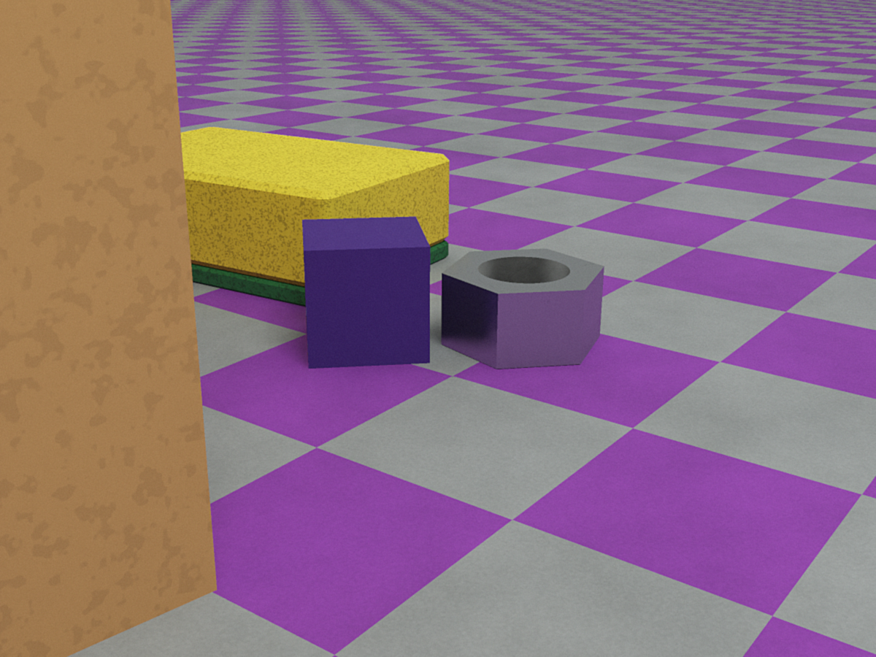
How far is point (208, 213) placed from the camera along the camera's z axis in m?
0.32

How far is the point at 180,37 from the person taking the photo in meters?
1.21

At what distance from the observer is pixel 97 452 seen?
0.15 metres

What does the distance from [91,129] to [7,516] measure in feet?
0.18

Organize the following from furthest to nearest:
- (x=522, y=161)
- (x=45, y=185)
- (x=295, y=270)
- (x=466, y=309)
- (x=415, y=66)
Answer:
(x=415, y=66) > (x=522, y=161) > (x=295, y=270) > (x=466, y=309) > (x=45, y=185)

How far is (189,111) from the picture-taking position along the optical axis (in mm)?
674

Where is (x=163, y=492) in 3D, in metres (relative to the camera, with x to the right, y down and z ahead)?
(-0.043, 0.025, 0.162)

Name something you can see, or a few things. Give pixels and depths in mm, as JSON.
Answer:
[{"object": "cube", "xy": [366, 292], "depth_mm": 261}]

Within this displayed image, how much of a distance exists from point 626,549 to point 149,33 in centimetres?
11.7

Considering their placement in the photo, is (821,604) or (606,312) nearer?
(821,604)

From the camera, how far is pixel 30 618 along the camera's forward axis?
152 mm

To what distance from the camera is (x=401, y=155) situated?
346 mm

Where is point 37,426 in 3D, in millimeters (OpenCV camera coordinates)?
(-56, 14, 145)

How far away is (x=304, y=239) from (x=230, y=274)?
66 millimetres

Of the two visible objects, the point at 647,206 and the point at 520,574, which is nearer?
the point at 520,574

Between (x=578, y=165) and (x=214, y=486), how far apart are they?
346 mm

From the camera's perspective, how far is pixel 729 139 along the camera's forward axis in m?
0.59

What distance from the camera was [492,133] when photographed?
601mm
